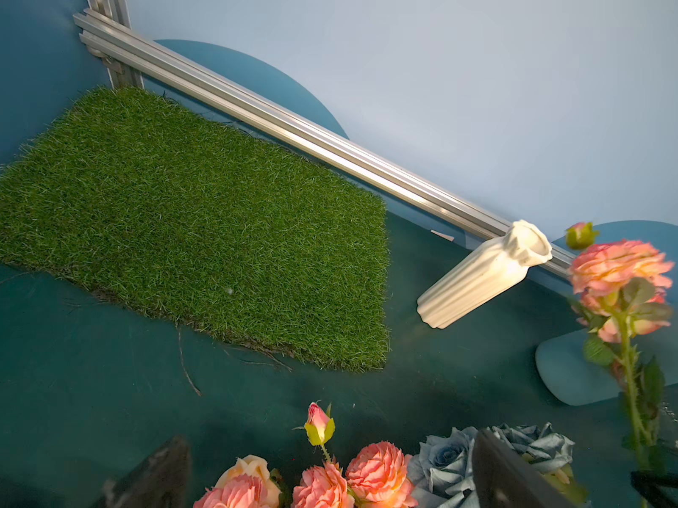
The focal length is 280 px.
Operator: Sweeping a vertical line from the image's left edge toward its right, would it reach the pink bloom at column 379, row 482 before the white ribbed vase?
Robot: yes
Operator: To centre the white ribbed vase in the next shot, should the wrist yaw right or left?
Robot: right
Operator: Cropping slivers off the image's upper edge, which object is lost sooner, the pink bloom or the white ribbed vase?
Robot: the white ribbed vase
